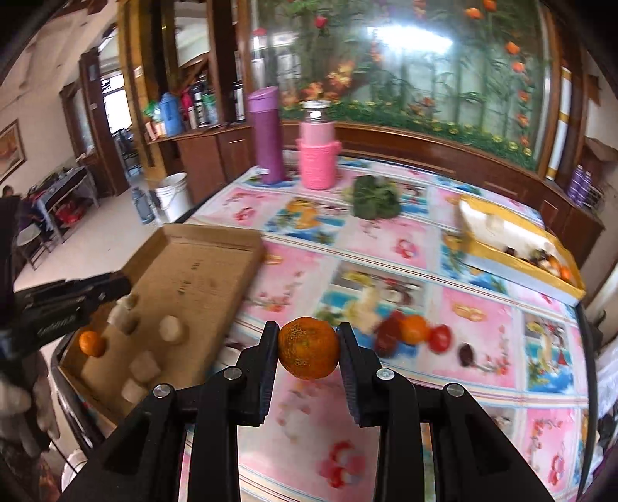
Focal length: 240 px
**Which has the larger depth value, the spot at pixel (458, 223) or the tangerine at (309, 347)? Answer in a sentence.**
That's the spot at pixel (458, 223).

**Which has the larger depth value, the spot at pixel (419, 335) or the spot at pixel (289, 64)? Answer in a sentence.**
That's the spot at pixel (289, 64).

**Which has the larger depth value, the spot at pixel (201, 292) or the worktop at (483, 359)? Answer in a sentence.**
That's the spot at pixel (201, 292).

**Which has the larger depth value, the spot at pixel (308, 446) or the spot at pixel (410, 355)? Answer in a sentence.**
That's the spot at pixel (410, 355).

**Distance, the tangerine at (309, 347) to the worktop at (483, 359)? No need to be exact. Tell me briefly.**
Close to 24 cm.

